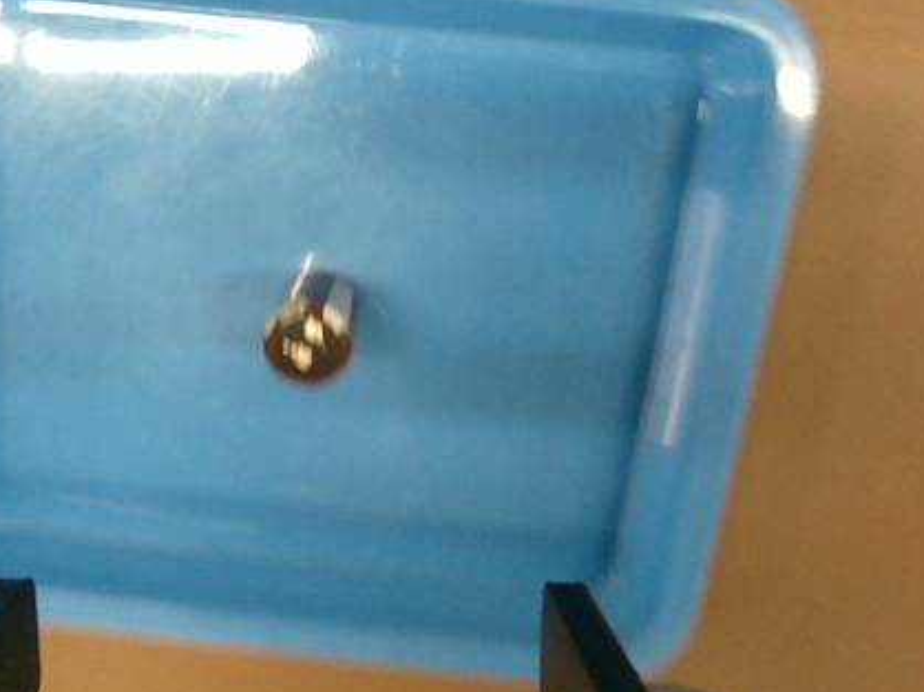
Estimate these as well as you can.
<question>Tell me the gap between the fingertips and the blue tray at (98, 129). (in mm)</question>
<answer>approx 208 mm</answer>
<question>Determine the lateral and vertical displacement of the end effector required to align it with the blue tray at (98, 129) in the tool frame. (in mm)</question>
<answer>78 mm to the left, 113 mm up</answer>
